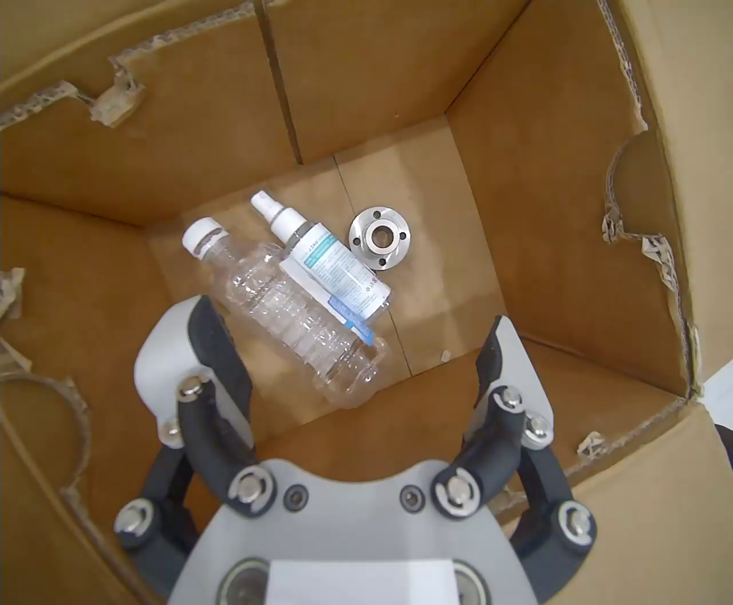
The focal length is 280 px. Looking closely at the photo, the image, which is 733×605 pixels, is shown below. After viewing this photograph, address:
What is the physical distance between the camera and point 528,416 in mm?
81

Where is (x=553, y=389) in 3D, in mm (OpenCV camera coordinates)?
(134, 57, 182)

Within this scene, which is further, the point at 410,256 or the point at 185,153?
the point at 410,256

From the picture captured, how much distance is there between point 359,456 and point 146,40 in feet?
0.782

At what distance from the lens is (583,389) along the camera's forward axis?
0.555 feet

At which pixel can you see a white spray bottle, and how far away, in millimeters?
(325,264), 215 millimeters

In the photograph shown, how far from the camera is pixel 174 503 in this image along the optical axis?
68 mm

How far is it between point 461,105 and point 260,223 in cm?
20.7

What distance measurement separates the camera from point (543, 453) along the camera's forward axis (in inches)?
3.01

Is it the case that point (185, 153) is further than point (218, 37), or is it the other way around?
point (185, 153)

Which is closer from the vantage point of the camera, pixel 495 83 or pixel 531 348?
pixel 495 83

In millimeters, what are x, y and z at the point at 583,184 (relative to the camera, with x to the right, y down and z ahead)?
(140, -74, 160)

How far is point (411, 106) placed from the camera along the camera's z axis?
8.69 inches

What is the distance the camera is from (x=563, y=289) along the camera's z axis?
0.200m

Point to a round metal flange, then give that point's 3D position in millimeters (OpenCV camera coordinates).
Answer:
(379, 237), at (21, -62, 249)

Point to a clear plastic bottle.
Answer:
[286,310]

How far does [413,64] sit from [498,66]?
0.235ft

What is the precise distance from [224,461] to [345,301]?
16.5cm

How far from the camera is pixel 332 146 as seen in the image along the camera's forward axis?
22.9cm

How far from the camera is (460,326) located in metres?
0.272

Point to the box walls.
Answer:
[543,171]
